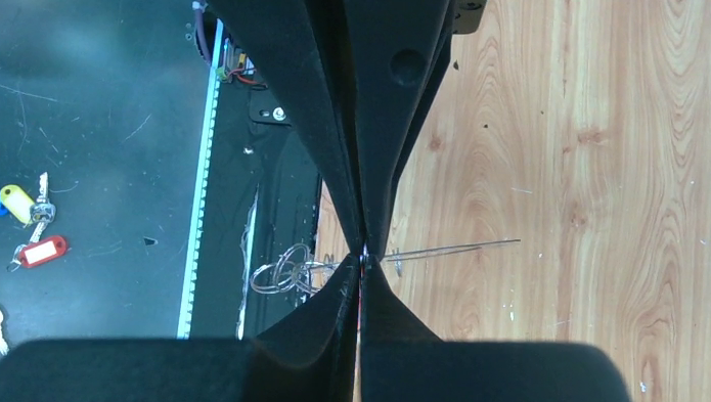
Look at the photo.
Estimate the true distance between the point at (82, 183) and the point at (308, 268).
(A) 128 millimeters
(B) 258 millimeters
Answer: (B) 258 millimeters
Say the depth of the point at (308, 268).
(A) 464 millimeters
(B) 133 millimeters
(C) 306 millimeters
(D) 201 millimeters
Answer: (A) 464 millimeters
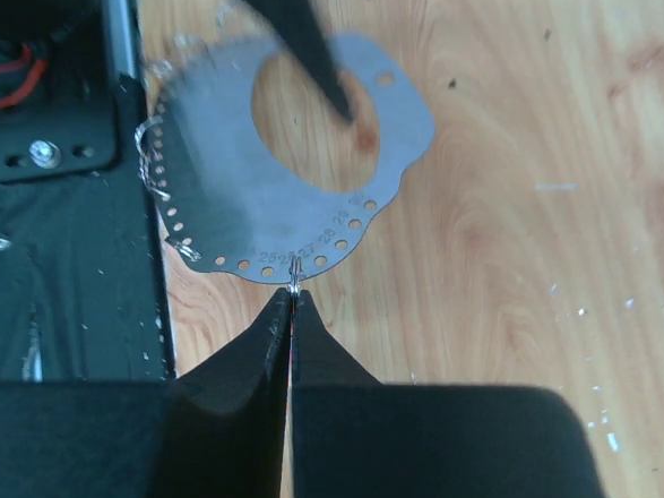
Estimate the true distance between the point at (598, 146) and the point at (378, 49).
(A) 78 millimeters
(B) 132 millimeters
Answer: (B) 132 millimeters
Say the depth of the point at (580, 10).
(A) 278 millimeters
(B) 150 millimeters
Answer: (A) 278 millimeters
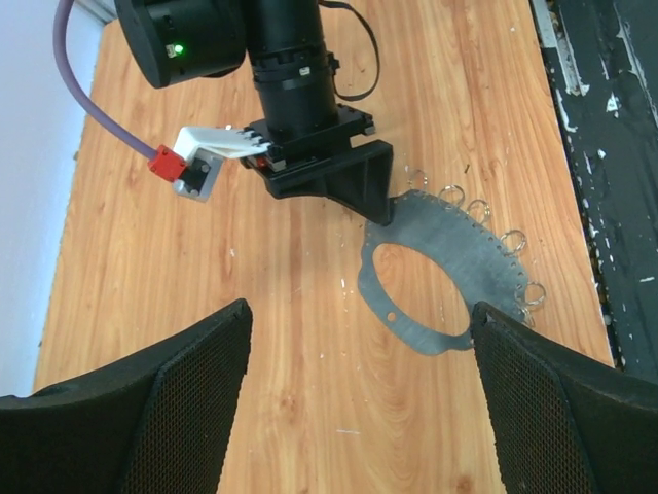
Estimate the true distance between the point at (524, 337) and the point at (535, 168).
(A) 296 millimeters
(B) 604 millimeters
Answer: (A) 296 millimeters
Say the depth of the point at (490, 265).
(A) 235 millimeters
(B) 355 millimeters
Answer: (B) 355 millimeters
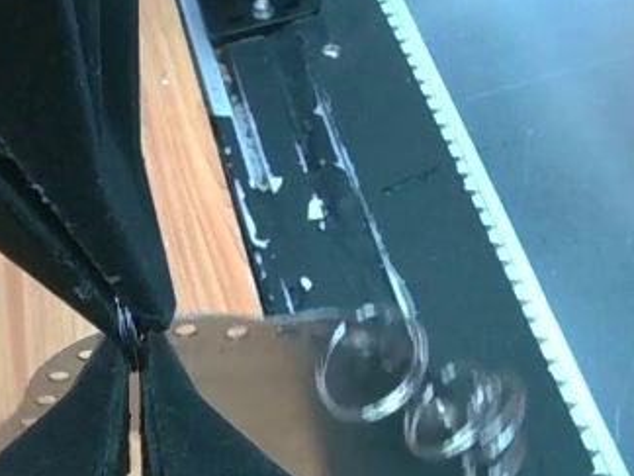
Estimate the true distance between the point at (533, 263) and the point at (323, 281).
(A) 102 millimeters
(B) 59 millimeters
Answer: (A) 102 millimeters
Say the depth of the point at (323, 281).
(A) 272 millimeters
(B) 103 millimeters
(C) 441 millimeters
(D) 168 millimeters
Answer: (C) 441 millimeters
